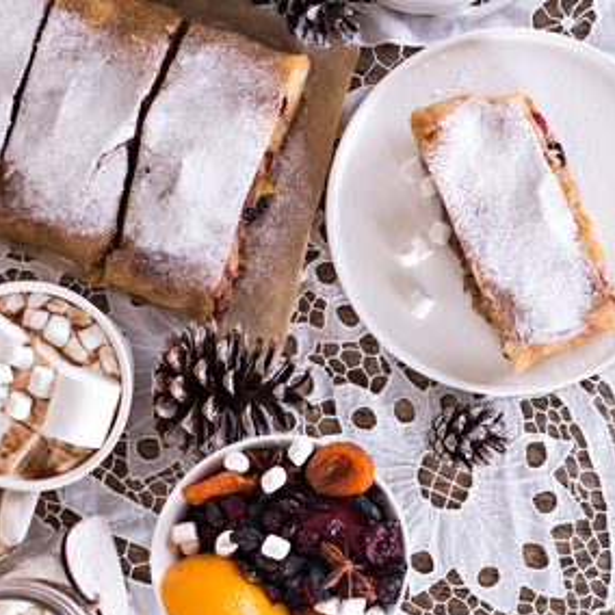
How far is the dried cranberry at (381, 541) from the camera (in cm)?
106.7
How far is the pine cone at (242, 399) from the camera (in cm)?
108.8
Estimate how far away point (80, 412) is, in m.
1.080
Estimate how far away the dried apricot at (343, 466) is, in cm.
107.0
